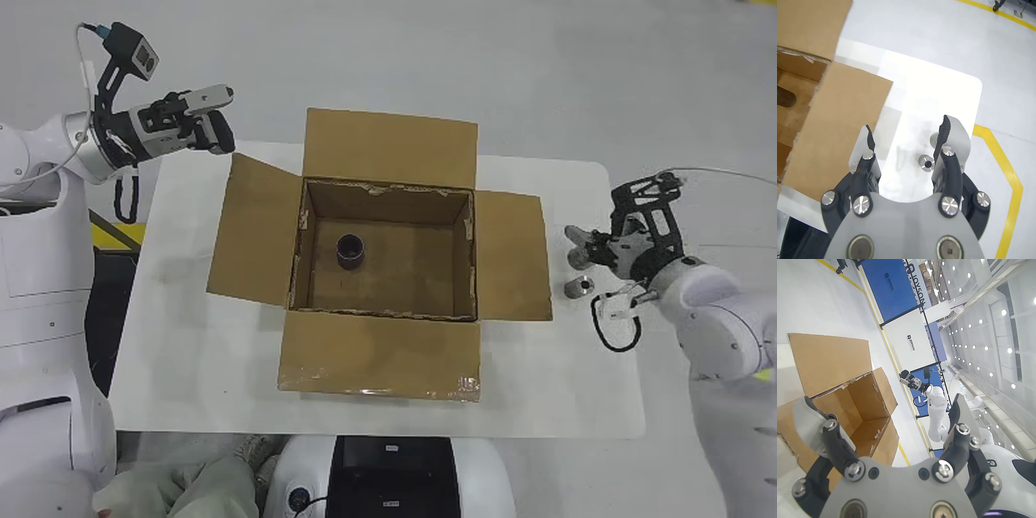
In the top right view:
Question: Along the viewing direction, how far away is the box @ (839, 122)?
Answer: 195 mm

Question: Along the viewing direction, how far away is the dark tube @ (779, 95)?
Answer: 301 mm

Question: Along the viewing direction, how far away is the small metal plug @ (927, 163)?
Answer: 302 mm

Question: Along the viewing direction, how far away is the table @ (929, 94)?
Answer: 368 mm

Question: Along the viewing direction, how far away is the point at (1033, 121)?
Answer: 976 mm

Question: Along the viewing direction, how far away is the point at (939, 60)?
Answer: 1053 mm

